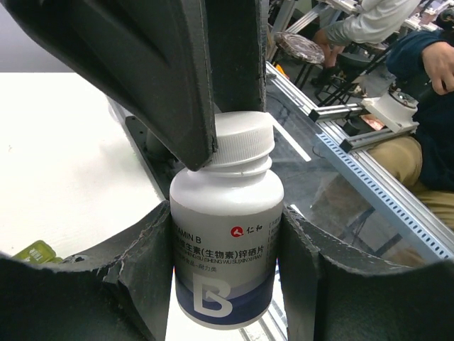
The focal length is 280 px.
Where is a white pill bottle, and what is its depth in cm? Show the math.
Location: (227, 242)
Edges: (173, 224), (280, 217)
Apparent size = √((280 - 173)² + (224 - 217)²) = 107 px
True size ≈ 4.5 cm
Distance = focal length × true size / apparent size = 280 × 4.5 / 107 = 11.8 cm
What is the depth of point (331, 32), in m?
2.639
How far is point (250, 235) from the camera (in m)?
0.110
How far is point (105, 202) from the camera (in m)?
0.389
